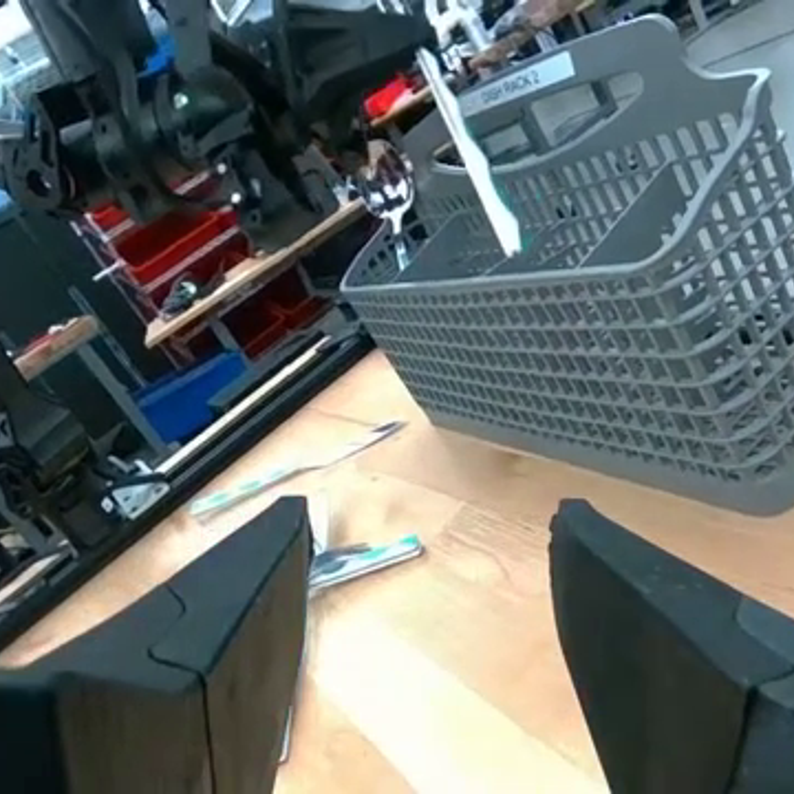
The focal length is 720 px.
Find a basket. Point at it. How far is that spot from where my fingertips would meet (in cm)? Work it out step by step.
Where the fingertips would meet: at (433, 523), depth ≈ 10.9 cm
Basket: at (636, 351), depth ≈ 30.4 cm
Ahead = object depth - fingertip depth = 30.4 - 10.9 = 19.5 cm
Right of the fingertips ≈ 10.5 cm
Down from the fingertips ≈ -4.0 cm
Distance = √(ahead² + right² + down²) = √(19.5² + 10.5² + (-4.0)²) = 22.5 cm
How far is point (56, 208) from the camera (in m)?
0.456
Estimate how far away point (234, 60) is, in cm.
34.6
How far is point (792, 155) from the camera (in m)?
2.896
